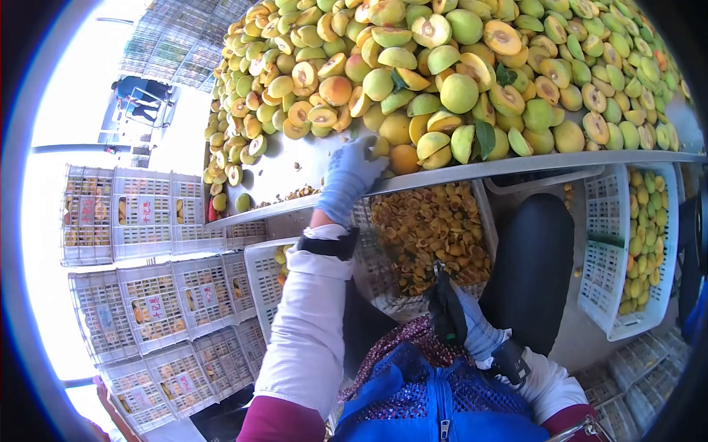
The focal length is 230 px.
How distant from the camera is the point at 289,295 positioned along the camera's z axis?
0.279 metres

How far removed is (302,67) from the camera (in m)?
0.367

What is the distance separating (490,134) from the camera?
266 millimetres

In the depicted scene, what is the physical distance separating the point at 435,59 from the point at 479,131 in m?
0.118

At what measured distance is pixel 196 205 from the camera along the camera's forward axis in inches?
29.10

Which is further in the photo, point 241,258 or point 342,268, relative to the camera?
point 241,258

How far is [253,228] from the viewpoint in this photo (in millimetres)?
1048

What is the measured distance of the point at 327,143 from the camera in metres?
0.465

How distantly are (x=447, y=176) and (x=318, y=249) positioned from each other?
21.3cm

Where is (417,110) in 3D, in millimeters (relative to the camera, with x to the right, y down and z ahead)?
(73, -177, 313)

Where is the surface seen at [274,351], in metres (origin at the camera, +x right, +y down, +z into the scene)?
(-0.122, 0.162, 0.237)

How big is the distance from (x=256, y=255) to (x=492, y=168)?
33.97 inches

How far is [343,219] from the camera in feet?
1.015

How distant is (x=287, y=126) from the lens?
451 mm

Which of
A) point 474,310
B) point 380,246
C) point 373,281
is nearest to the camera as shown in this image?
point 474,310

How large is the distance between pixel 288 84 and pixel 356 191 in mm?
306

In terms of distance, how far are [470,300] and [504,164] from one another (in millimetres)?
214

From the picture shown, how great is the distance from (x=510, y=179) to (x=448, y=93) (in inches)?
17.56

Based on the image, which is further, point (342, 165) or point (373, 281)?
point (373, 281)

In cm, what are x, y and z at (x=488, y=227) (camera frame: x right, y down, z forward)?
(25.5, 0.5, 43.9)

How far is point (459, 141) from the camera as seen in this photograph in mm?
293

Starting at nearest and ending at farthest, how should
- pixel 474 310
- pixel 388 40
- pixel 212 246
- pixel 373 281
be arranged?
pixel 388 40, pixel 474 310, pixel 373 281, pixel 212 246

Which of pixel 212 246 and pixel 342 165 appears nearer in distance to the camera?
pixel 342 165
